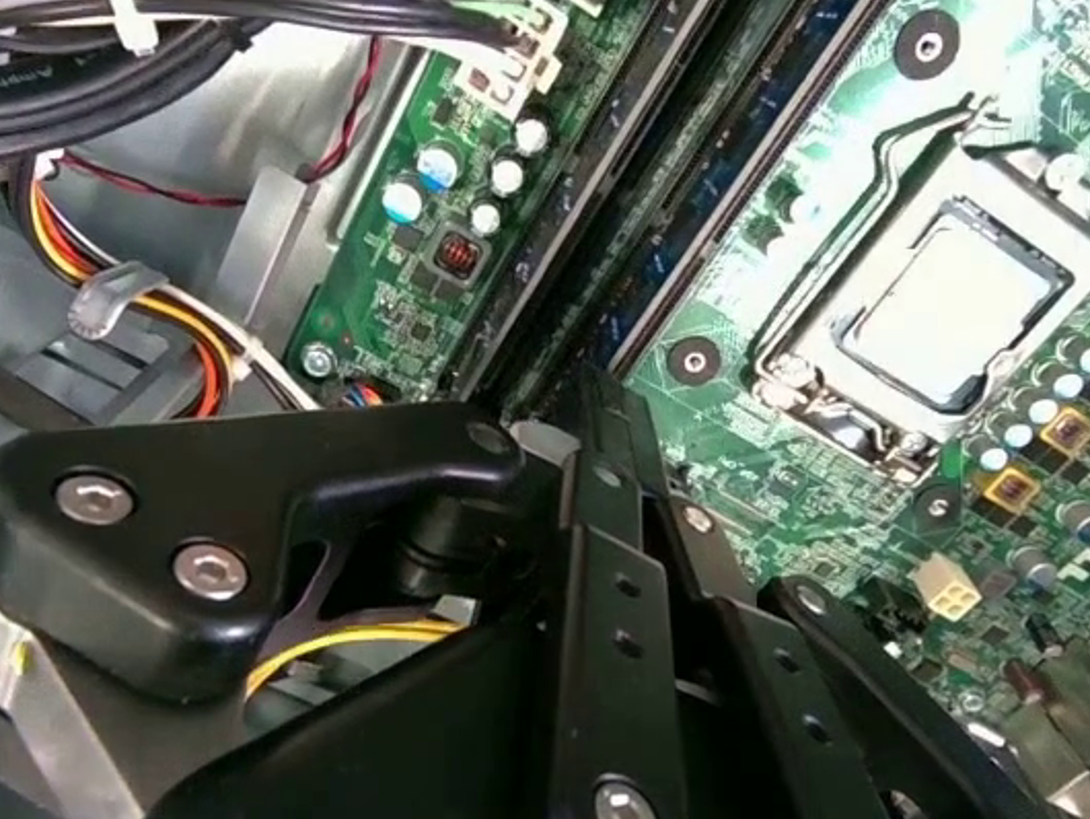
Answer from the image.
Please estimate how far the processor socket at <957, 266> lies from the green motherboard at <1058, 519>. -> 0.080m.
Before I go further, how long is the processor socket at <957, 266>? -> 0.072m.
